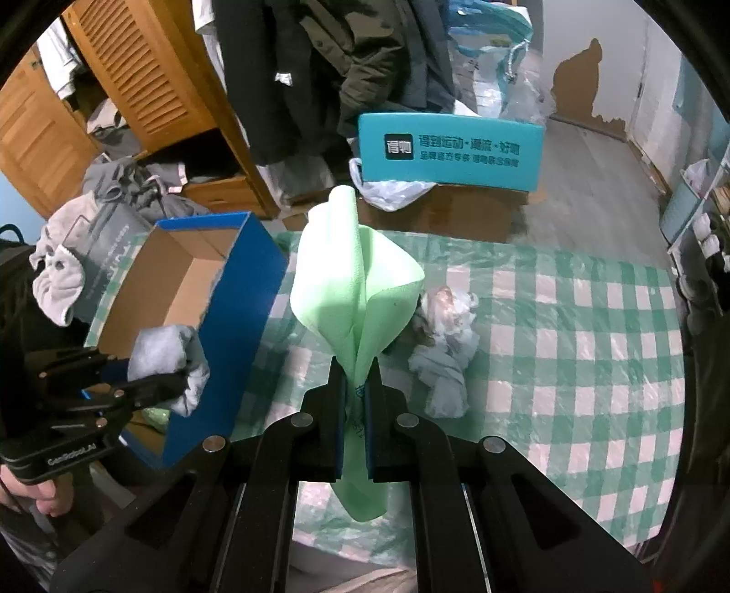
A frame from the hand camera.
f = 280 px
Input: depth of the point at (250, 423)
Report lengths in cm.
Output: The camera is 29.3 cm from the point at (250, 423).
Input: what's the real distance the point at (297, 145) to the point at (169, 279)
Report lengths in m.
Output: Somewhere around 0.402 m.
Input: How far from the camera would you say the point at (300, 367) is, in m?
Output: About 0.313 m.
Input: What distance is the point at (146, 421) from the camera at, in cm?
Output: Roughly 29.8 cm.
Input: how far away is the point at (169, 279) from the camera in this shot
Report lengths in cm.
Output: That's 41.8 cm.
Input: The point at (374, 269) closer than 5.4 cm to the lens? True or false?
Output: False.
